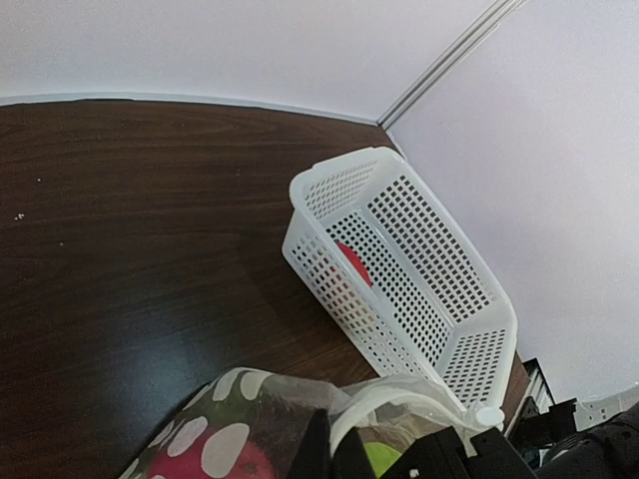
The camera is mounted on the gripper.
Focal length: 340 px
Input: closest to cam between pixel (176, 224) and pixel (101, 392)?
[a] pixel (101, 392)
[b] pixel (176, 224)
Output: a
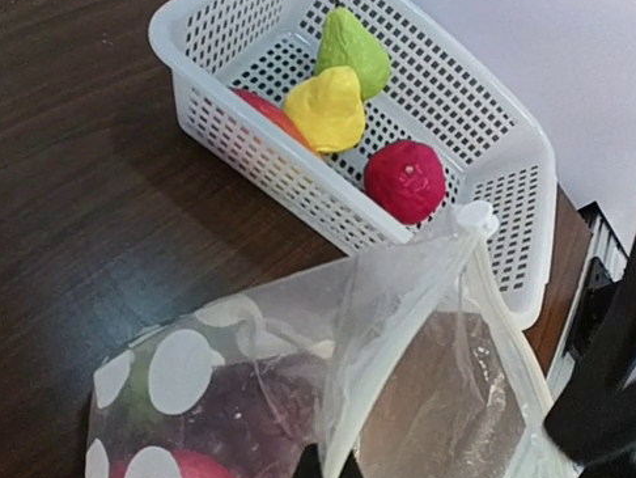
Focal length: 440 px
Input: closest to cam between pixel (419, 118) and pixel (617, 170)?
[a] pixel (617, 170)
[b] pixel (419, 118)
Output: b
